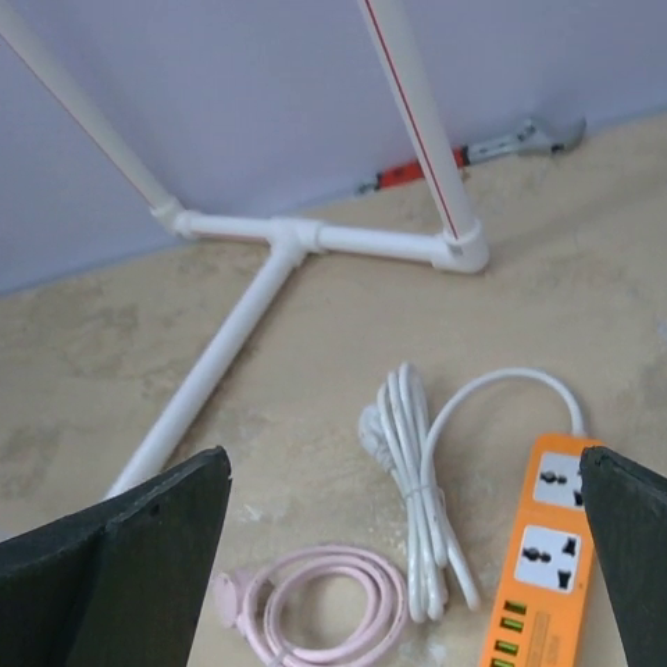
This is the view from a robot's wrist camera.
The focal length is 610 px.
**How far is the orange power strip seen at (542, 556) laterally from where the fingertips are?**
right 7.9 centimetres

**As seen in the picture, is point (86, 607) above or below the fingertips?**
below

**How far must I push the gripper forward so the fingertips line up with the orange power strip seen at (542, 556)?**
7.0 centimetres

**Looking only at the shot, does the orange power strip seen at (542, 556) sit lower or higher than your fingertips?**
lower

